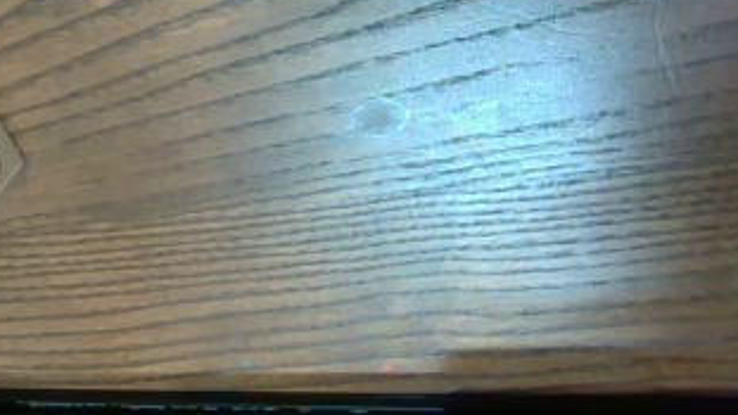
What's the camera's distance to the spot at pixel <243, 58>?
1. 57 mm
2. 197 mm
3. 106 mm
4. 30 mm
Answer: 2.
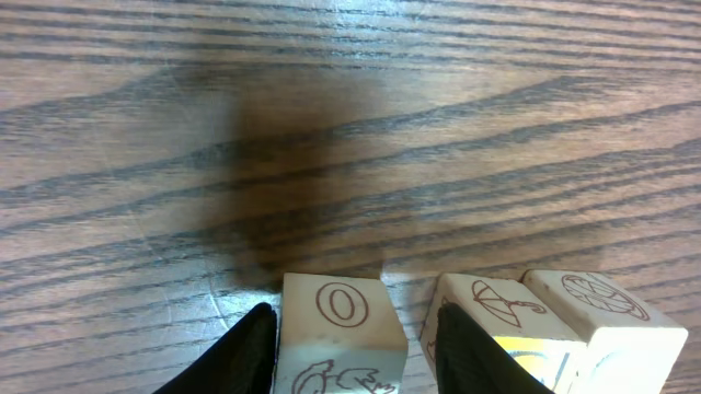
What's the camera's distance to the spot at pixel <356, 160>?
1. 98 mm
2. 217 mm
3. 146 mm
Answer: 1.
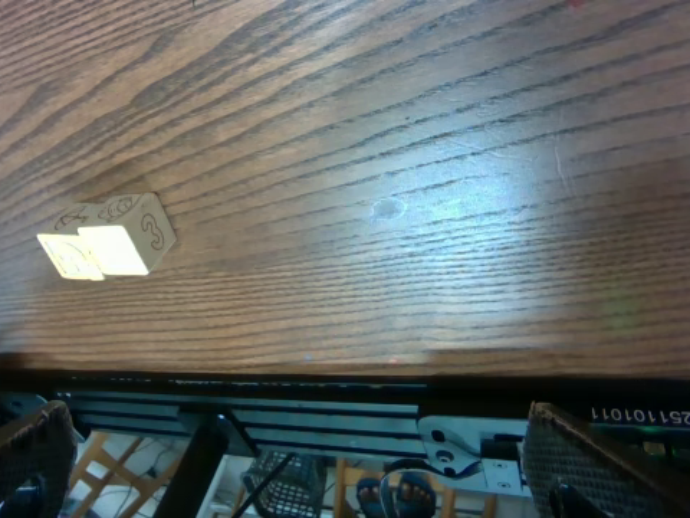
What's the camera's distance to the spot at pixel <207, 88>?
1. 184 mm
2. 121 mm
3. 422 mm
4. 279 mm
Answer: 1.
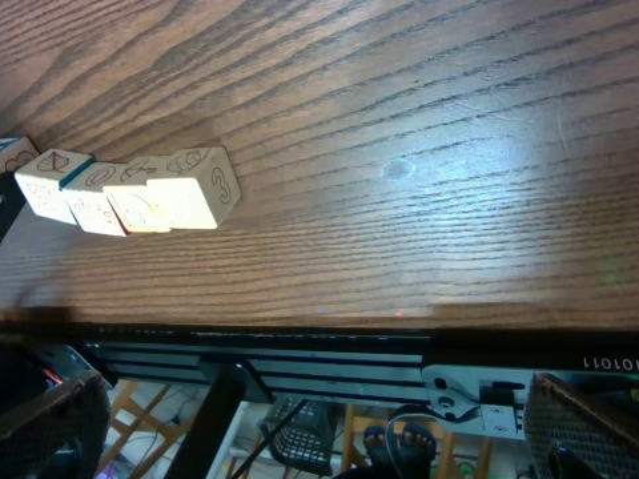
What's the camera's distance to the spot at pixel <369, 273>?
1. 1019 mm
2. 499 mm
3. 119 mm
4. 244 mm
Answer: 4.
